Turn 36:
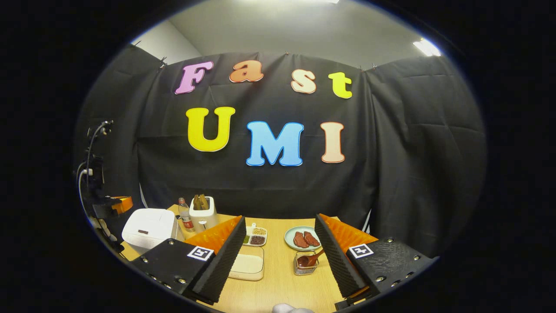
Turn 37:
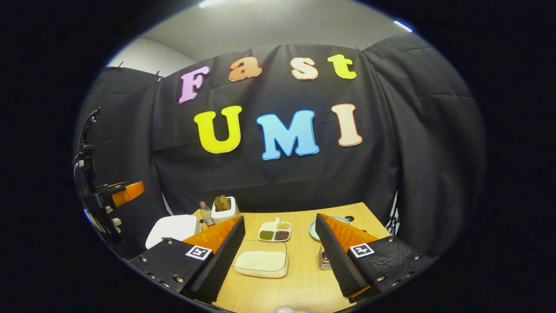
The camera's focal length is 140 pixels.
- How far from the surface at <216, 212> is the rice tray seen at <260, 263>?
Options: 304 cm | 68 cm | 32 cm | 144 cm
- 32 cm
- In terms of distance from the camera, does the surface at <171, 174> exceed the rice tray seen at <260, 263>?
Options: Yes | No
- Yes
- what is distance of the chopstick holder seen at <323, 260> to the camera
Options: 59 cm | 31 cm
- 31 cm
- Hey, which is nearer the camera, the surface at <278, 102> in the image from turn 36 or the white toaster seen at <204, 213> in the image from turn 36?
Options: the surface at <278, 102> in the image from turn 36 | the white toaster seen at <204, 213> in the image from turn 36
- the white toaster seen at <204, 213> in the image from turn 36
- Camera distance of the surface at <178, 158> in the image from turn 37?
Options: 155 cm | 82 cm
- 82 cm
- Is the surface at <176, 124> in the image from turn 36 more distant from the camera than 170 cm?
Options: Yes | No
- No
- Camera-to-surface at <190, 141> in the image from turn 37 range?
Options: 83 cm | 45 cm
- 83 cm
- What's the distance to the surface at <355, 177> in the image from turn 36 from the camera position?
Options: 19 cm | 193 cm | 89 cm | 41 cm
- 89 cm
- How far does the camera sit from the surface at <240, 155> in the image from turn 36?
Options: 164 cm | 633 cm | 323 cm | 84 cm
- 84 cm
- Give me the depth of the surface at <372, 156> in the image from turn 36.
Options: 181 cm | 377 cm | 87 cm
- 87 cm
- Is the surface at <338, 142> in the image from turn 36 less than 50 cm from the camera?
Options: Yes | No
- No
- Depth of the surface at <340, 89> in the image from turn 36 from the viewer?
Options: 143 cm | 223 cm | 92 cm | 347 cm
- 92 cm
